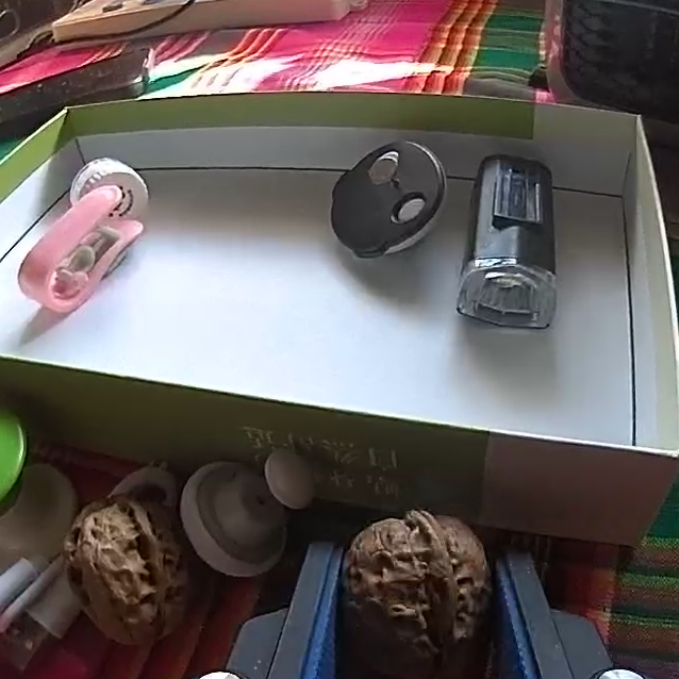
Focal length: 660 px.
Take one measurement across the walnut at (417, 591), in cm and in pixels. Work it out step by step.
True size ≈ 2.9 cm
Edge pixels: (415, 678), (419, 511)
Apparent size = √((419 − 415)² + (678 − 511)²) = 167 px
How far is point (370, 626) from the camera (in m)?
0.105
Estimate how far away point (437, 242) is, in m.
0.211
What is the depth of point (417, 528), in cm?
11.3
